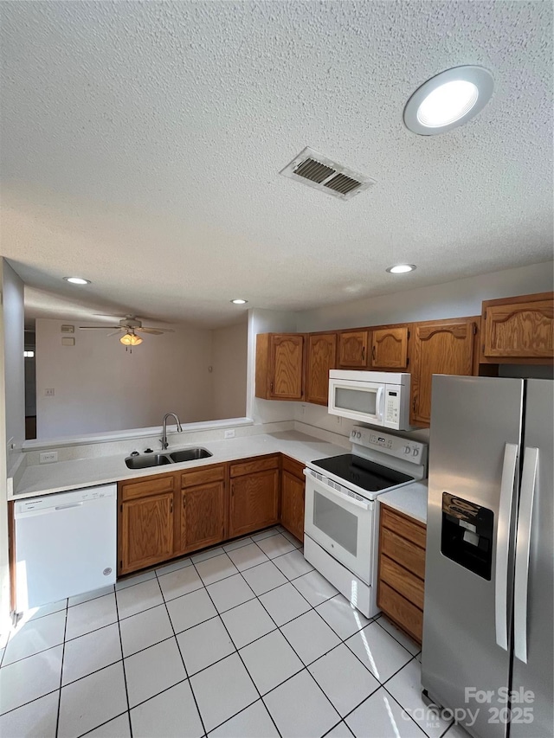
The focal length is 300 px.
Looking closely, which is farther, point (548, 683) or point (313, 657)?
point (313, 657)

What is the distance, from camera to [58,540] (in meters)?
1.98

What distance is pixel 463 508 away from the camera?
54.8 inches

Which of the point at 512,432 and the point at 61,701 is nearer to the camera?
the point at 512,432

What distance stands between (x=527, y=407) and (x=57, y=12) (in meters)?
1.75

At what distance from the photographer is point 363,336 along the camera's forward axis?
8.20 ft

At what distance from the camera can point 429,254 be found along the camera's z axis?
65.6 inches

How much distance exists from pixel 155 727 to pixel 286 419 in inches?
107

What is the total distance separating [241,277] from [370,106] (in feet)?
5.11

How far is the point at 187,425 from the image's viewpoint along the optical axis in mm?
3148

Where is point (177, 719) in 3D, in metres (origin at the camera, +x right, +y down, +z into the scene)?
(-0.48, 1.67, 1.41)

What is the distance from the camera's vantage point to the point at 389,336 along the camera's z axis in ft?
7.47

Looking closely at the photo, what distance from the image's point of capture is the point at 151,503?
2.32 meters

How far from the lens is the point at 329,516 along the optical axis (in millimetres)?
2287

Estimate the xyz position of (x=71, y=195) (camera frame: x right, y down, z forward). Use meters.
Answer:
(-0.78, -0.66, 1.13)

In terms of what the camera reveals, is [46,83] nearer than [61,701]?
Yes

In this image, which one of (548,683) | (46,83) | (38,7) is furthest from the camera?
(548,683)

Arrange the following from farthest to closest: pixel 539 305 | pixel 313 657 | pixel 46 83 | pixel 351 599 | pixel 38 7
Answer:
pixel 351 599 → pixel 313 657 → pixel 539 305 → pixel 46 83 → pixel 38 7

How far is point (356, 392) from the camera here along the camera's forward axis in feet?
7.95

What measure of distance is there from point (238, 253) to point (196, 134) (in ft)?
2.93

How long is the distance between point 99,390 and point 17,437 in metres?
3.19

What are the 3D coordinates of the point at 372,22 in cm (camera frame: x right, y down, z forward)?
(17, -63, 53)

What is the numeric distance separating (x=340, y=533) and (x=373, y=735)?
0.95 m
